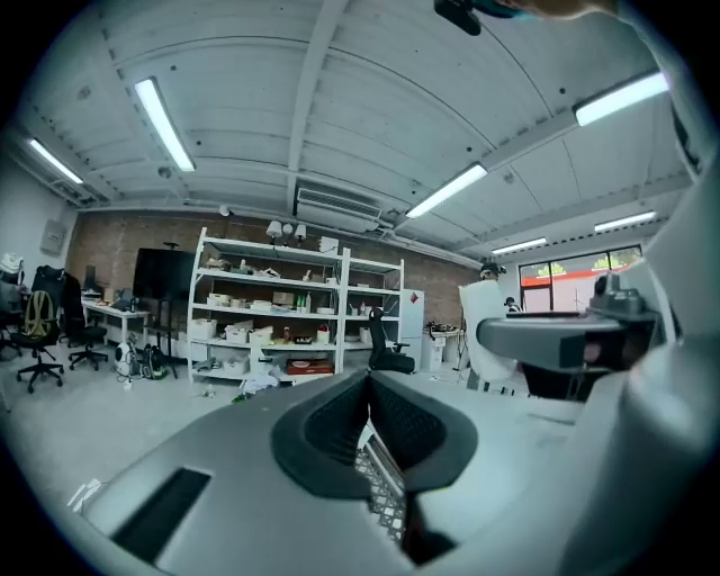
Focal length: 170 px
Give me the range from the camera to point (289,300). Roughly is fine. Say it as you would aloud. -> Two hundred nine centimetres.
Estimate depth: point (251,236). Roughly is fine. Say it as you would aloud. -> Two hundred twenty-three centimetres.
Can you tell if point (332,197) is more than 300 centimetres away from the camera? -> No.
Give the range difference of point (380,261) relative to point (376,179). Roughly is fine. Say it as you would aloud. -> One hundred seventeen centimetres.
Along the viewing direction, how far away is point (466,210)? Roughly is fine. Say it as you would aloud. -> Two hundred thirty-one centimetres.
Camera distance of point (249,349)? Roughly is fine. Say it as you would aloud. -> Two hundred five centimetres.
